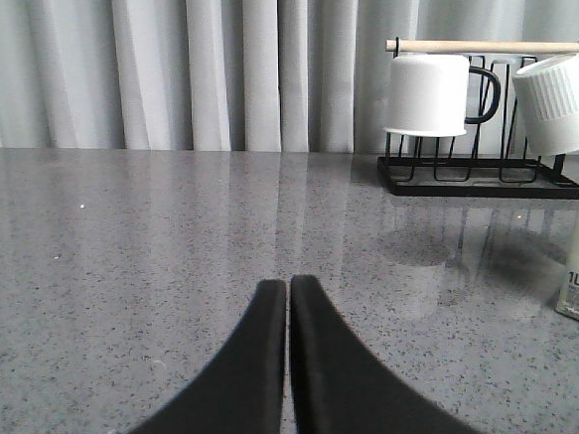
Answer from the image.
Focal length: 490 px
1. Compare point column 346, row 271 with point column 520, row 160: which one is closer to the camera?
Point column 346, row 271
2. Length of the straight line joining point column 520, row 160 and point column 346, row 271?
16.2 inches
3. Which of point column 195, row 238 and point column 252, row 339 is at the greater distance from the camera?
Point column 195, row 238
